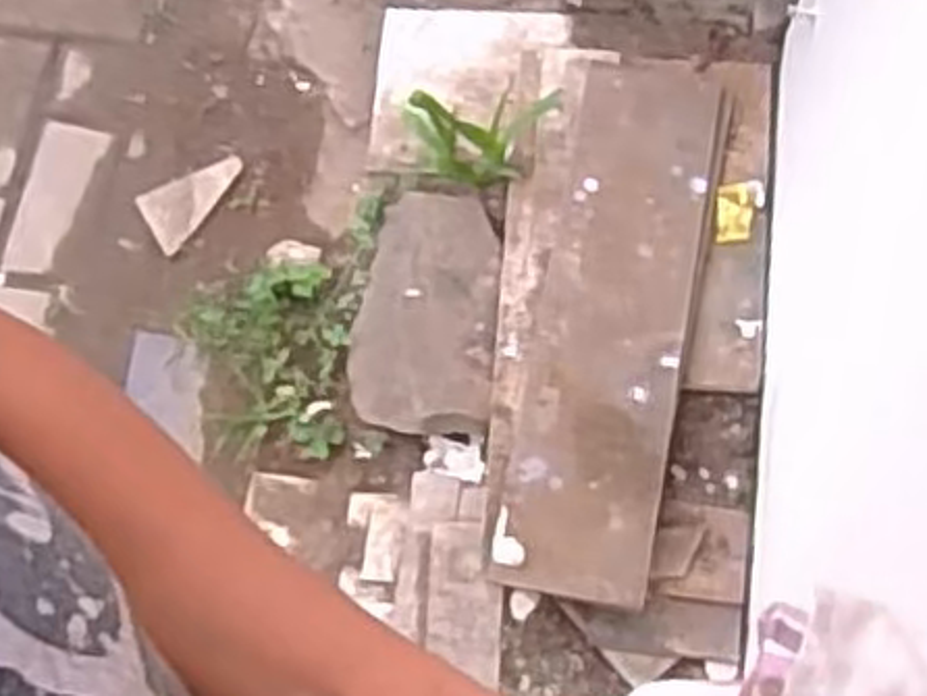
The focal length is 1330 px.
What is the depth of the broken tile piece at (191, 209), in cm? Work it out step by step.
Opposite edges: (141, 216), (244, 165)
True span: about 13.5 cm
Apparent span = sqrt((244 - 141)^2 + (216 - 165)^2) = 115 px
Distance = focal length * true span / apparent span = 1330 * 13.5 / 115 = 156.1 cm
